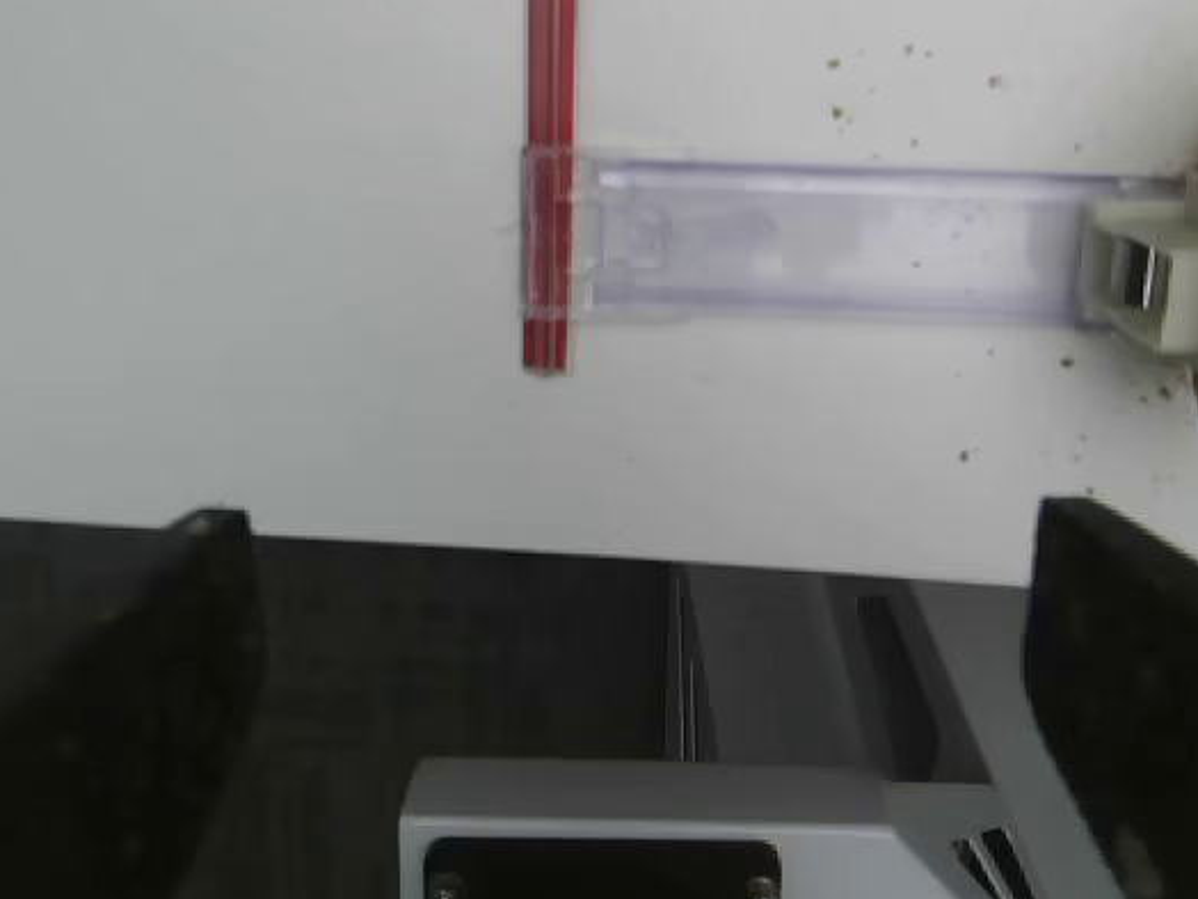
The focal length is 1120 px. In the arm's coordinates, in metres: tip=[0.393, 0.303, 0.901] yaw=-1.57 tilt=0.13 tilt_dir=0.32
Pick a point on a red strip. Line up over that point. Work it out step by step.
Red strip: pixel (547, 296)
Where the gripper would land: (661, 298)
Offset right in the image ≈ -0.026 m
Offset up in the image ≈ 0.001 m
Image right, in the arm's axes = (cos(yaw), sin(yaw)) = (cos(-1.57), sin(-1.57)) = (0.001, -1.000)
Image up, in the arm's axes = (-sin(yaw), cos(yaw)) = (1.000, 0.001)
Move = offset right × image right + offset up × image up = -0.026 × (0.001, -1.000) + 0.001 × (1.000, 0.001) = (0.001, 0.026) m
New position = tip + move = (0.393, 0.303) + (0.001, 0.026) = (0.394, 0.329) m
Length of the move = √(0.001² + 0.026²) = 0.026 m
Already lined up (within 0.02 m)? 0.026 ≥ 0.02, so no
